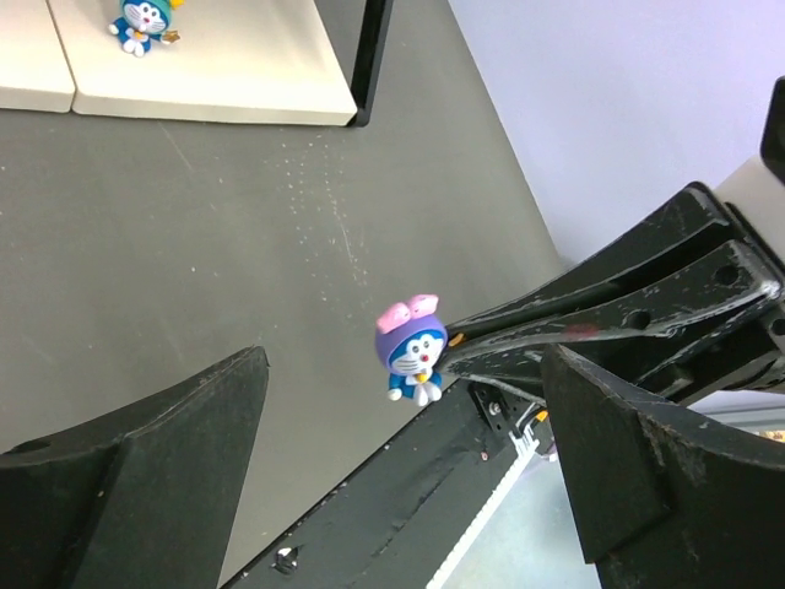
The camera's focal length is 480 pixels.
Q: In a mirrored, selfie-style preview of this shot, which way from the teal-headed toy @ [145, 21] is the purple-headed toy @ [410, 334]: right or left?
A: left
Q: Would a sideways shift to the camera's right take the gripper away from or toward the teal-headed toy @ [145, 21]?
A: away from
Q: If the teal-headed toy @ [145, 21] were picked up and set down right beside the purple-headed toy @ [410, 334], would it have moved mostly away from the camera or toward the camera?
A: toward the camera
